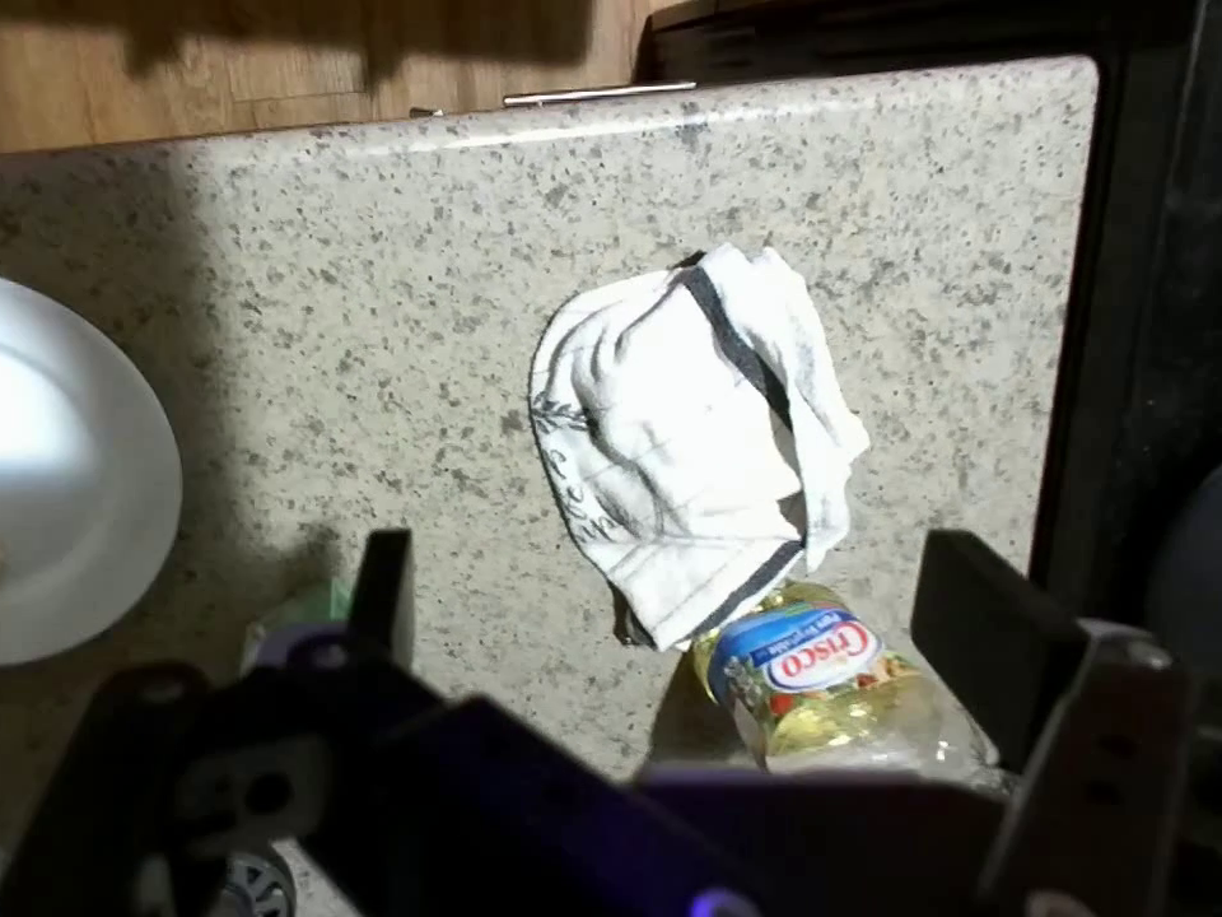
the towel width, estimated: 0.167 m
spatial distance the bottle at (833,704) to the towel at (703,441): 0.155 m
